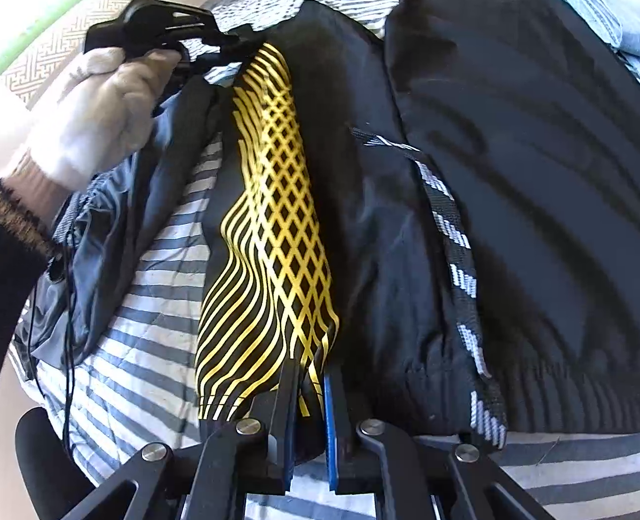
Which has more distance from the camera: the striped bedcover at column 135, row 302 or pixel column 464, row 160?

the striped bedcover at column 135, row 302

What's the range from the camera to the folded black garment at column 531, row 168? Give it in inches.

5.3 in

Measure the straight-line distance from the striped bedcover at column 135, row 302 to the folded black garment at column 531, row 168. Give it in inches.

11.6 in

